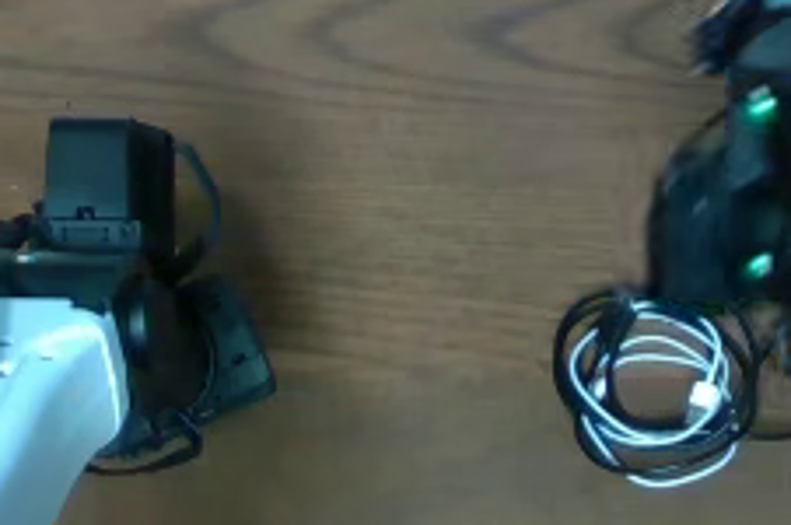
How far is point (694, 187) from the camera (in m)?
0.663
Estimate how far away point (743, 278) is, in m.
0.658
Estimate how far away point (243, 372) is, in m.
0.823
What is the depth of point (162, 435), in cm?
83.2
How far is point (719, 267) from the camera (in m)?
0.677
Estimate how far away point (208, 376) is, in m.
0.812
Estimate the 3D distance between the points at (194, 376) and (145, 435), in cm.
5.7
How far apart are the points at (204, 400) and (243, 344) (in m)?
0.035
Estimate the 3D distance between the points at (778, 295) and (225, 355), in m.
0.312
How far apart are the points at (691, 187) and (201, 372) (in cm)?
27.4
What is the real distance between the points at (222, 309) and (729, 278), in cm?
28.4
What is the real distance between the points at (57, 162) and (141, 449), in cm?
19.2
